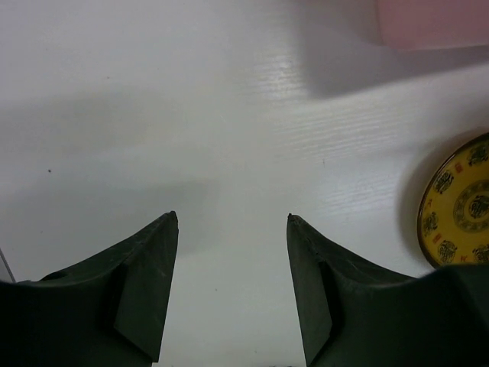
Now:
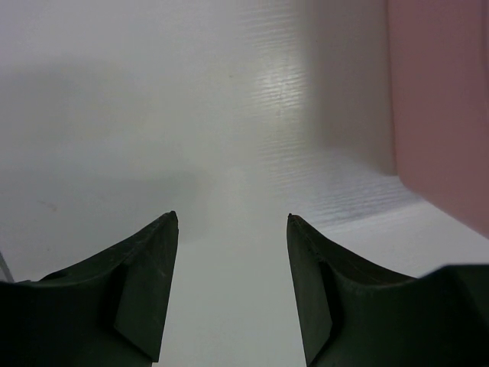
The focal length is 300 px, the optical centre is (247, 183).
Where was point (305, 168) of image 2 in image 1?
[274, 26]
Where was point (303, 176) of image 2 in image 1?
[272, 36]
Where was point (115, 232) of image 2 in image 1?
[63, 94]
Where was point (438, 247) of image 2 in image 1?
[434, 139]
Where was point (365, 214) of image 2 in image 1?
[346, 90]
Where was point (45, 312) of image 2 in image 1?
on the gripper
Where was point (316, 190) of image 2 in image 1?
[288, 55]
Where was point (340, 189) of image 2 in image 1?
[316, 55]
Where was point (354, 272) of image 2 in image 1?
on the gripper
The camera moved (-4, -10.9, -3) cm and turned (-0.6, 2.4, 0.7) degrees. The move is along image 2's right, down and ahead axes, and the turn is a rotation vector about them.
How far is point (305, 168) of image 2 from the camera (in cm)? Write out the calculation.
In image 1: (274, 26)
Lens distortion: small
Without the rotation = (274, 26) rotated by (0.6, -2.4, -0.7) degrees = (260, 22)
Parallax in y = 22 - 168 = -146 px
Pixels from centre = 22 - 183 = -161 px
Depth = (focal length × move down - pixels from centre × move ahead) / parallax = (300 × (-10.9) - (-161) × (-3)) / (-146) = (-3270 - 483) / (-146) = -3753 / (-146) = 25.7 cm
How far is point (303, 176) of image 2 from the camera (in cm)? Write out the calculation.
In image 1: (272, 36)
Lens distortion: small
Without the rotation = (272, 36) rotated by (0.6, -2.4, -0.7) degrees = (258, 32)
Parallax in y = 32 - 176 = -144 px
Pixels from centre = 32 - 183 = -151 px
Depth = (focal length × move down - pixels from centre × move ahead) / parallax = (300 × (-10.9) - (-151) × (-3)) / (-144) = (-3270 - 453) / (-144) = -3723 / (-144) = 25.9 cm
